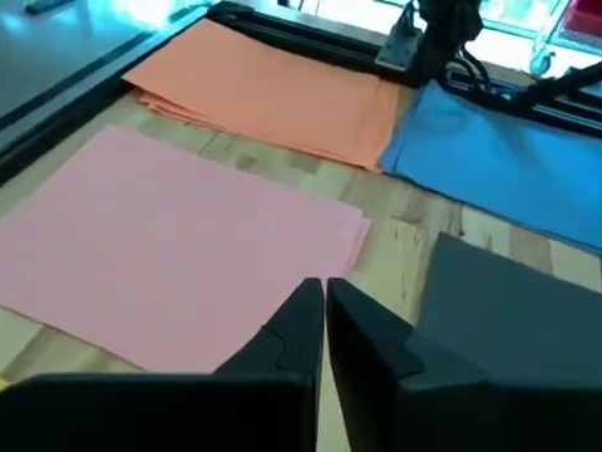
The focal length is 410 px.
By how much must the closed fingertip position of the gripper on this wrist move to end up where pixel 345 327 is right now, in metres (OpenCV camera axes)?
(0.004, -0.001, -0.033)

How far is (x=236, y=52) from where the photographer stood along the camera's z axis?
60.6 centimetres

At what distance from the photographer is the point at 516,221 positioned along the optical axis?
442mm

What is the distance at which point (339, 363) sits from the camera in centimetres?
7.9

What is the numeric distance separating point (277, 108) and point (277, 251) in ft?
0.773

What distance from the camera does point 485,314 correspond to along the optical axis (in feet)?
1.128

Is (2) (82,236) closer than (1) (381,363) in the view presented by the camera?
No

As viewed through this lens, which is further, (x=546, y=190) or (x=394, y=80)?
(x=394, y=80)

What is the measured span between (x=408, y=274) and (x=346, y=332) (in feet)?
0.981

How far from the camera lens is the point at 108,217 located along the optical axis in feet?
1.165

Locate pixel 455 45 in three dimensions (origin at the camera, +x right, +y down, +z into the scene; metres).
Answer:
(0.219, -0.255, 0.588)

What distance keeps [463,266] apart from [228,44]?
0.473 m

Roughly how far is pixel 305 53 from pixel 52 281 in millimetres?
489

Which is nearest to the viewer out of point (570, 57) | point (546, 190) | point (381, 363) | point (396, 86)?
point (381, 363)

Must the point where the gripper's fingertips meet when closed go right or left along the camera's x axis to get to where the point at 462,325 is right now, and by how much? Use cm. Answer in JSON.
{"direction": "right", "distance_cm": 12.5}

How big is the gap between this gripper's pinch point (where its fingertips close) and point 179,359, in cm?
20.7

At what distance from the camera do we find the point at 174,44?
59.0cm

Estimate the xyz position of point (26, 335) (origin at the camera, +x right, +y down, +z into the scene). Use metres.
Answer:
(-0.194, 0.078, 0.274)

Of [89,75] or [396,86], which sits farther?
[396,86]

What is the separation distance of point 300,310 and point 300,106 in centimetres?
47.9

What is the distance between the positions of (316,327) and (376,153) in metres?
0.430

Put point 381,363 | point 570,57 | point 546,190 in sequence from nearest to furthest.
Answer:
point 381,363
point 546,190
point 570,57

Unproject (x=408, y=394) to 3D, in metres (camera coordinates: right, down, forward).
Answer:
(0.014, 0.022, 0.052)

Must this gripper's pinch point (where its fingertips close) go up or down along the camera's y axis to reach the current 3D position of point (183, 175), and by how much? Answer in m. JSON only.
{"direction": "up", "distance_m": 0.072}

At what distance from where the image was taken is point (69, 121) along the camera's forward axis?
0.432 metres

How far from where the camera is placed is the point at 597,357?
0.333 metres

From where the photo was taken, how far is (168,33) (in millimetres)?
610
